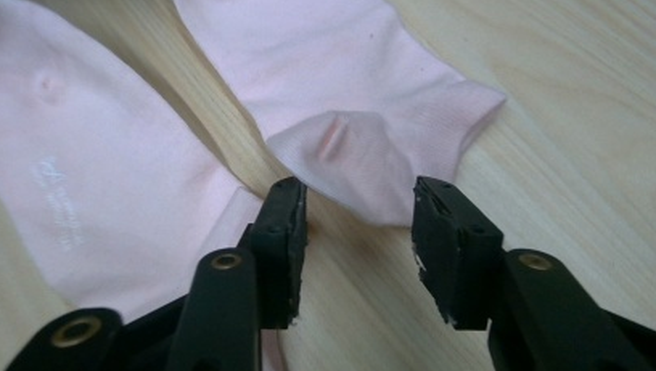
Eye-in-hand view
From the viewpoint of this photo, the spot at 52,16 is 0.15 metres away.
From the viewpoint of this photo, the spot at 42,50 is 0.15 metres away.
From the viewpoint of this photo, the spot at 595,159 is 0.14 metres away.
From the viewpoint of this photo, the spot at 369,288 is 0.13 metres away.
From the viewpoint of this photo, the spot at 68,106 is 0.15 metres away.
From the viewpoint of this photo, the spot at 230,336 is 0.05 metres away.
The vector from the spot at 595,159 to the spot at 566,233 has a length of 0.03 metres.
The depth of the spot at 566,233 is 0.13 metres.
